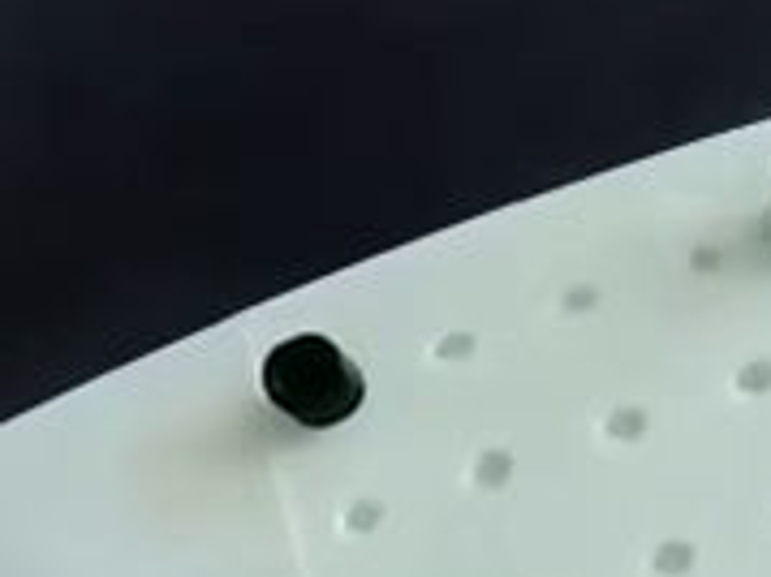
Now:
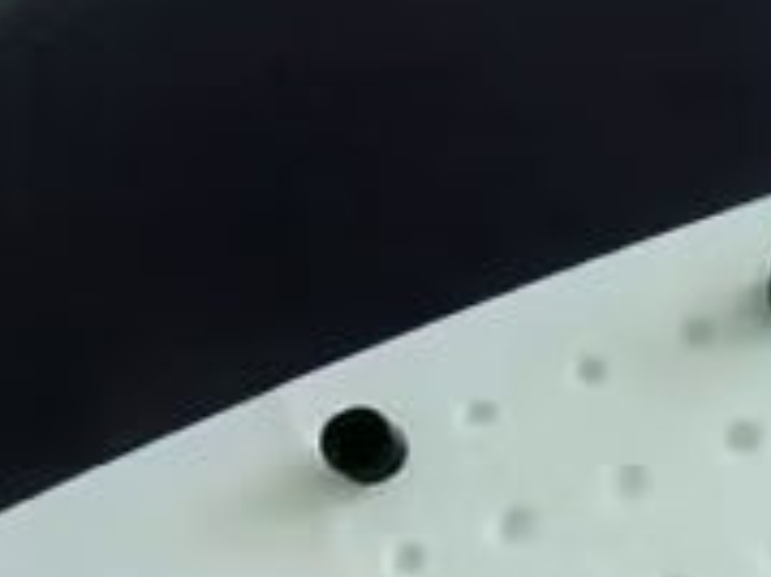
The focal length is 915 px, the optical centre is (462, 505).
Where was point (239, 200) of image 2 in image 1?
[197, 123]
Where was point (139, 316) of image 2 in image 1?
[84, 249]
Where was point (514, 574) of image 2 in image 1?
[487, 534]
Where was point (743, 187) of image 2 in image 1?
[751, 106]
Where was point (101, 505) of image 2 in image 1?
[28, 453]
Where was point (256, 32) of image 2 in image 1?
out of view
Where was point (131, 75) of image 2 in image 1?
[95, 3]
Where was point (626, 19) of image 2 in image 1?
out of view
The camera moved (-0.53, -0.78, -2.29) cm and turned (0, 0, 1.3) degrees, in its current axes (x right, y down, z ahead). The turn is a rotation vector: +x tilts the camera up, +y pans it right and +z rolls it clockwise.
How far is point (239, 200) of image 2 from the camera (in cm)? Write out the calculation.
In image 1: (197, 123)
Lens distortion: too large to triangulate
Depth ≈ 18.5 cm
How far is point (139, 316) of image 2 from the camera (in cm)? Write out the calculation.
In image 1: (84, 249)
Lens distortion: too large to triangulate
Depth ≈ 18.5 cm
